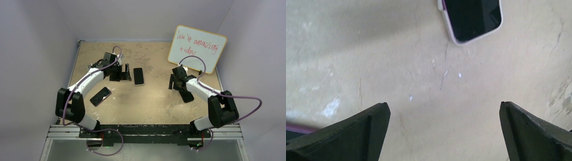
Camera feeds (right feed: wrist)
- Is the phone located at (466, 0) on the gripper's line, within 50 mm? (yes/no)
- yes
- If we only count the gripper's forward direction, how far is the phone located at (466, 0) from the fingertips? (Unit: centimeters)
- Counting only the direction the gripper points, the phone located at (466, 0) is ahead of the jaw tips by 13.1 cm.
